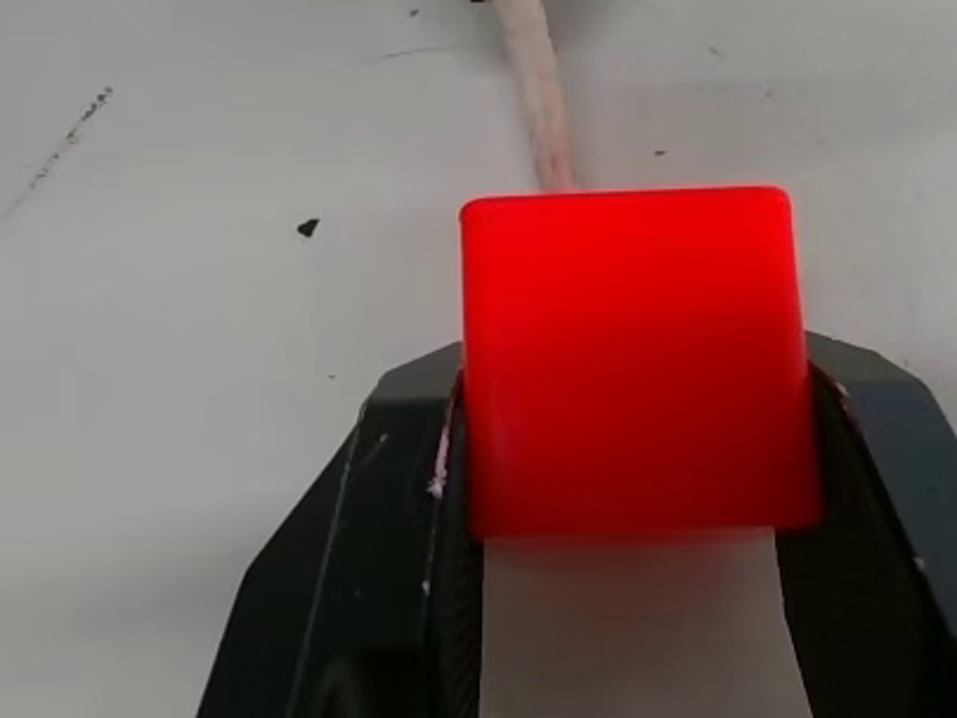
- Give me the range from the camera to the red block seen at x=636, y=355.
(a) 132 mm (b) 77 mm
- b
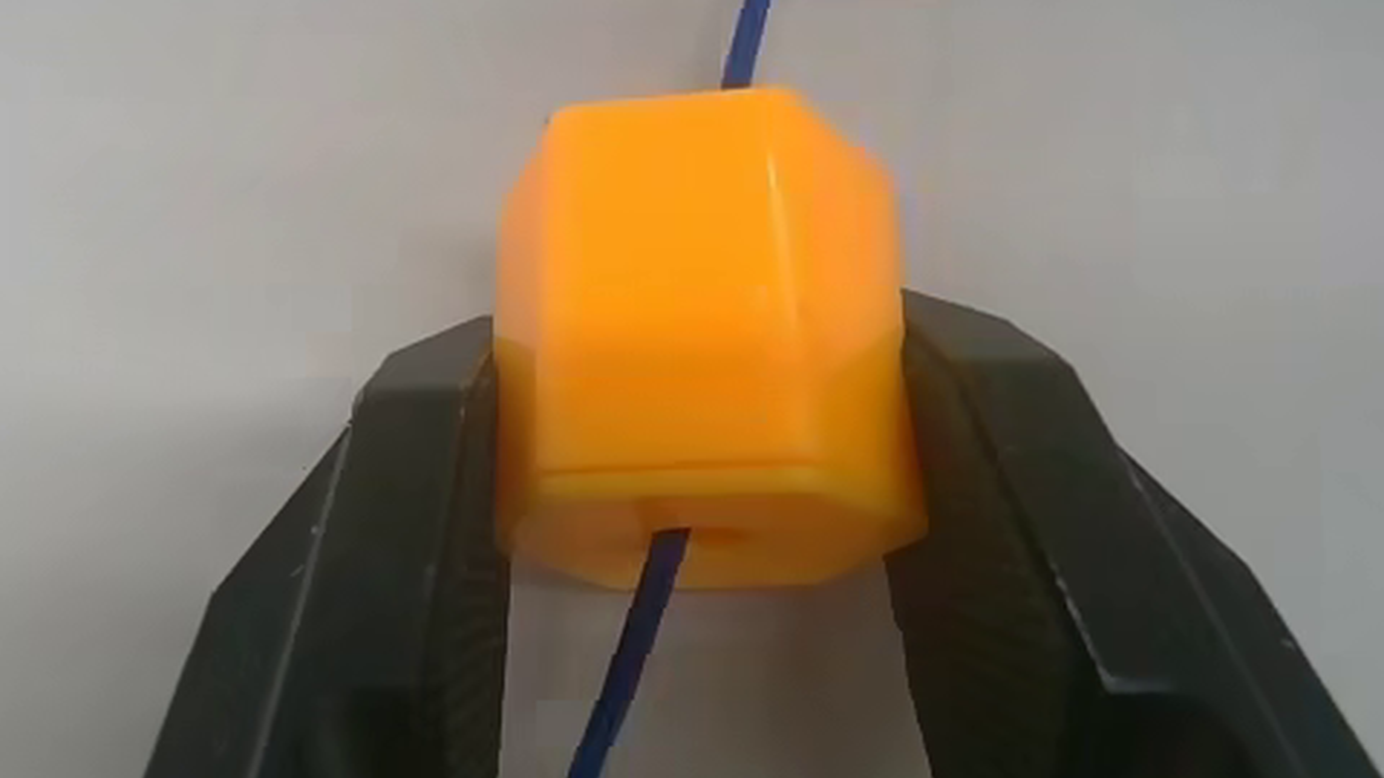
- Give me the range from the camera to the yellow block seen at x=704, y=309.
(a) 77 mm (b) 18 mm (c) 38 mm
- a
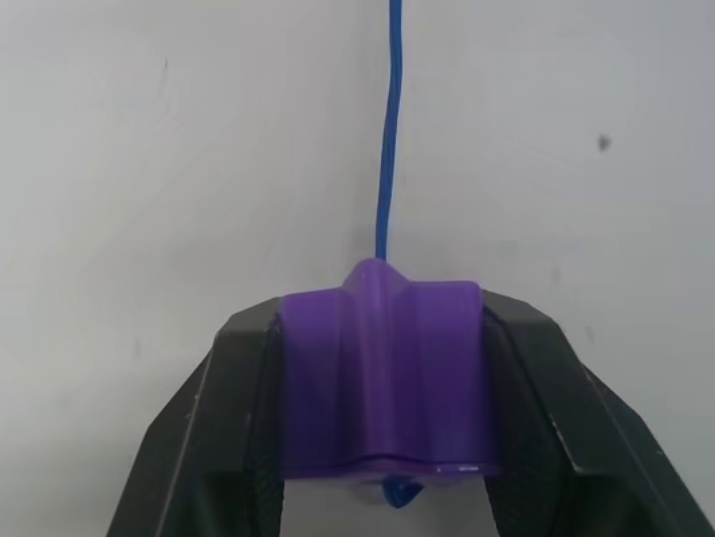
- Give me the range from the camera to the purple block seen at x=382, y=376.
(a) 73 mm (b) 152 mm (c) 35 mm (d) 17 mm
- a
